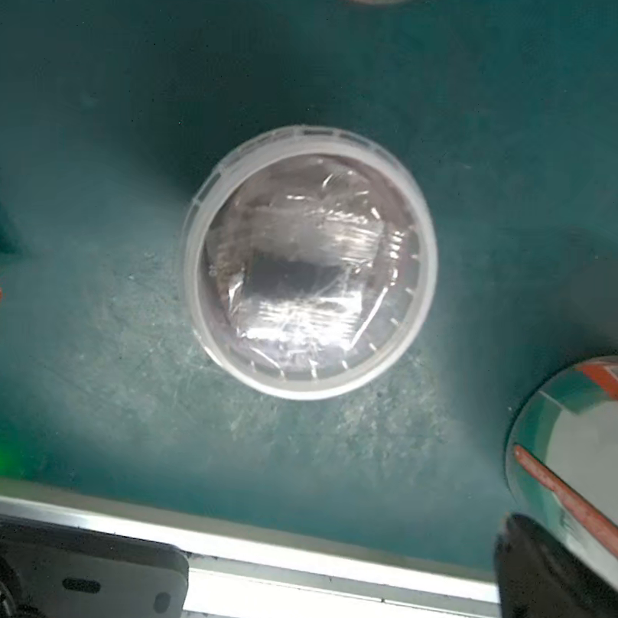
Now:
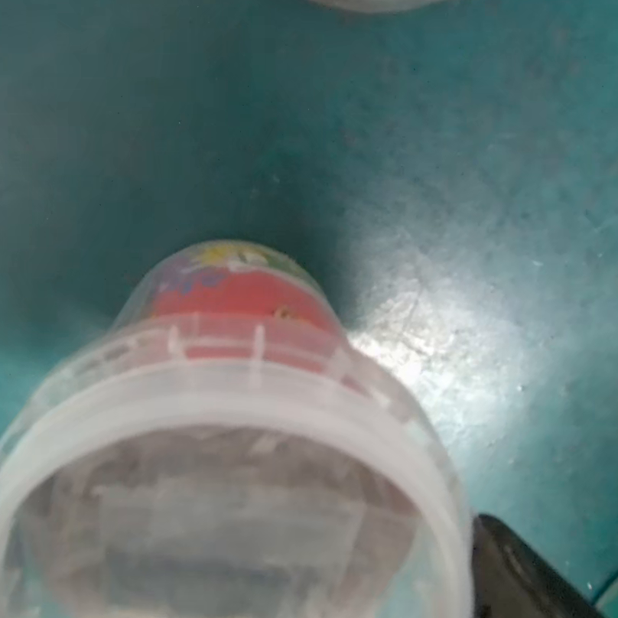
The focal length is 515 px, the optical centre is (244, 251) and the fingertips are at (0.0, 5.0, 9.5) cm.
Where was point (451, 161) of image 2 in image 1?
[416, 98]
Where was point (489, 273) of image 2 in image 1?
[439, 172]
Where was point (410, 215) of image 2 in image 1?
[391, 132]
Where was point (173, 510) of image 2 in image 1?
[287, 222]
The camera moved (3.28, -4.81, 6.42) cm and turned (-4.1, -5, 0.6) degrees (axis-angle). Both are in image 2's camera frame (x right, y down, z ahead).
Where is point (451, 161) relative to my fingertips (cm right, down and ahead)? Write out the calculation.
Same point in image 1: (416, 98)
Lens distortion: small, but non-square pixels can throw off triangulation
Depth by eye ≈ 11.5 cm
Right of the camera = (x − centre x) × depth / focal length = (451 − 244) × 11.5 / 515 = 4.6 cm
Down from the camera = (y − centre y) × depth / focal length = (161 − 251) × 11.5 / 515 = -2.0 cm
Offset = (right, down, depth) − fingertips = (4.6, -2.0, 11.5) − (0.0, 5.0, 9.5) = (4.6, -7.0, 2.0) cm
Between the fingers? no
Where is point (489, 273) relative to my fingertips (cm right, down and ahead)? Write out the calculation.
Same point in image 1: (439, 172)
Lens distortion: small
Without the rotation = (439, 172) rotated by (4.1, 5, -0.6) degrees = (494, 128)
Parallax in y = 128 − 273 = -145 px
Pixels from centre = 128 − 251 = -123 px
Depth = (focal length × move down − pixels from centre × move ahead) / parallax = (515 × (-4.81) − (-123) × 6.42) / (-145) = (-2477.15 − (-789.66)) / (-145) = -1687.49 / (-145) = 11.6 cm
Right of the camera = (x − centre x) × depth / focal length = (489 − 244) × 11.6 / 515 = 5.5 cm
Down from the camera = (y − centre y) × depth / focal length = (273 − 251) × 11.6 / 515 = 0.5 cm
Offset = (right, down, depth) − fingertips = (5.5, 0.5, 11.6) − (0.0, 5.0, 9.5) = (5.5, -4.5, 2.1) cm
Between the fingers? no
